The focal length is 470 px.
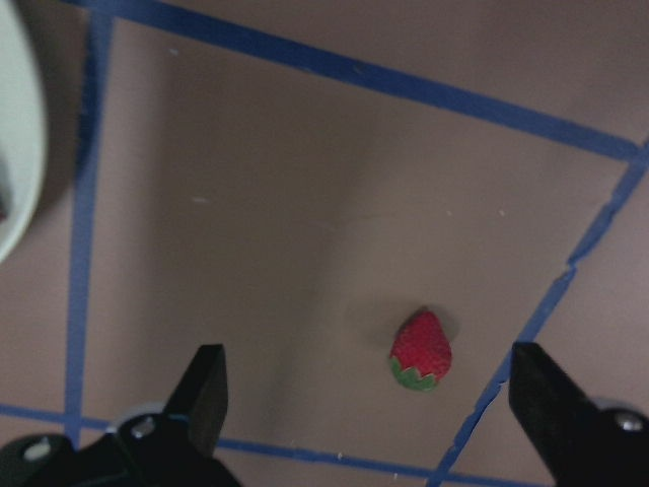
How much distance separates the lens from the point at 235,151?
20.7 cm

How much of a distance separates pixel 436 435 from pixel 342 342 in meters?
0.101

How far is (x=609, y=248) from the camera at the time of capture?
0.237 m

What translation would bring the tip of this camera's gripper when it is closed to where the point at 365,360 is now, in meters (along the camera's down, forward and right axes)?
(0.029, 0.111, 0.007)

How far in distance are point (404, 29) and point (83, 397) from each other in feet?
0.864

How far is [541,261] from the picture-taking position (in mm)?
240

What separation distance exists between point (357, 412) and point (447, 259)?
0.118m

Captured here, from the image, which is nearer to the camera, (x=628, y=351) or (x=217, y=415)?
(x=217, y=415)

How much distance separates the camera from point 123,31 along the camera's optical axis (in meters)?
0.181

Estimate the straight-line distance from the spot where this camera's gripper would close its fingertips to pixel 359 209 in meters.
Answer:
0.083

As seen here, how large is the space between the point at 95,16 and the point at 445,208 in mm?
165

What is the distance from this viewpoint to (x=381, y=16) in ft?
0.596

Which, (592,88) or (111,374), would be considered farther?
(111,374)

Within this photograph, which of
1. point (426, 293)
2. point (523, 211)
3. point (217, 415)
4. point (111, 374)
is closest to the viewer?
point (217, 415)

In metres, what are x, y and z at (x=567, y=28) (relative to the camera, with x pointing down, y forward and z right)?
(-0.084, 0.186, 0.092)

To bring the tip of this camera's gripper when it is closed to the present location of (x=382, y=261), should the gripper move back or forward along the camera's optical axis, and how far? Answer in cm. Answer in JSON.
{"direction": "forward", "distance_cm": 7.8}

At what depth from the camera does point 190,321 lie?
0.252 metres

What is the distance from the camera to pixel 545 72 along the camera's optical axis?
0.194m

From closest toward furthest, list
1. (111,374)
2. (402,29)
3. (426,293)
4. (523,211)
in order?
(402,29) → (523,211) → (426,293) → (111,374)

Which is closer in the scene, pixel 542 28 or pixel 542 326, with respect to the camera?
pixel 542 28

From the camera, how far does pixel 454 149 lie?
0.209 meters

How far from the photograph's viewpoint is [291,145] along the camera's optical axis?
20.6 centimetres

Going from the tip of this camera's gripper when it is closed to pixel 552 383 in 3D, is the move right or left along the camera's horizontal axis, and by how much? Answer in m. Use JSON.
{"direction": "right", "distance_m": 0.043}

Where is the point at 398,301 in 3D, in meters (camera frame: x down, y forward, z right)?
(0.032, 0.250, 0.034)

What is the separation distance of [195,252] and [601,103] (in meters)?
0.195

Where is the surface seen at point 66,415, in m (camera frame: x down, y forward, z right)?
(0.105, 0.286, -0.161)

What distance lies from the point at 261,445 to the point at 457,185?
0.207 meters
